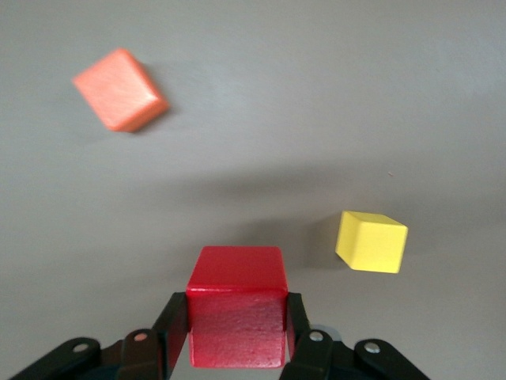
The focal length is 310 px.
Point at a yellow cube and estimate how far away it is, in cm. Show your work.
Pixel: (371, 239)
Endpoints: (337, 236), (403, 248)
Size in the image = √((403 - 337)² + (248 - 236)²) = 67 px
Actual size ≈ 6.6 cm
Distance from the camera = focal length · actual size / size in the image = 310 · 6.6 / 67 = 30.5 cm
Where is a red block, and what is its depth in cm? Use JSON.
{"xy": [238, 288], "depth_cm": 15.0}
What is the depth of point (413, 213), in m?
0.342
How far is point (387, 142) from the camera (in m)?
0.322
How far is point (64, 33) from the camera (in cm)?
27.4
